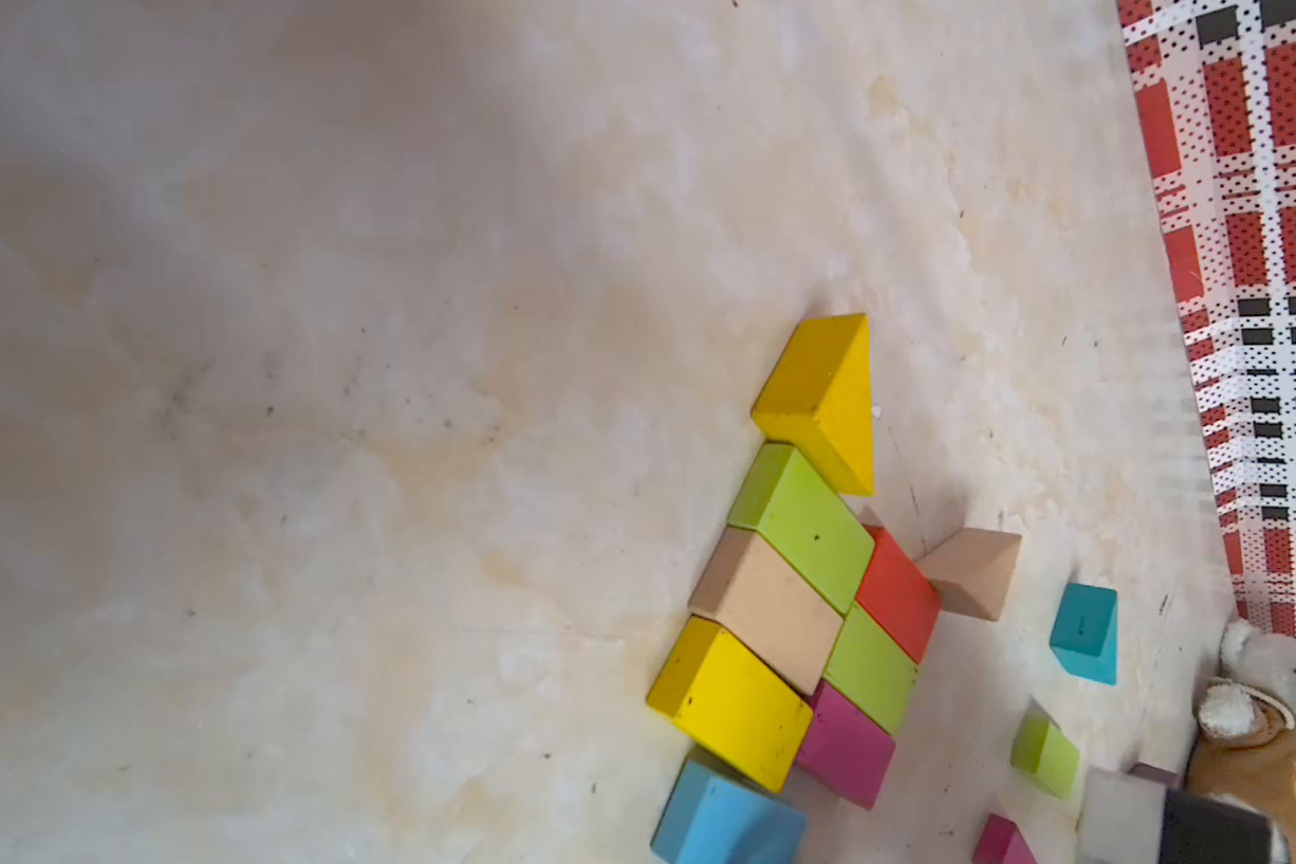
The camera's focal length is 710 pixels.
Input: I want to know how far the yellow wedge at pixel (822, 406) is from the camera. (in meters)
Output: About 0.222 meters
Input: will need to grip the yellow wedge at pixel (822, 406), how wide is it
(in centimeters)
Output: About 3.9 centimeters
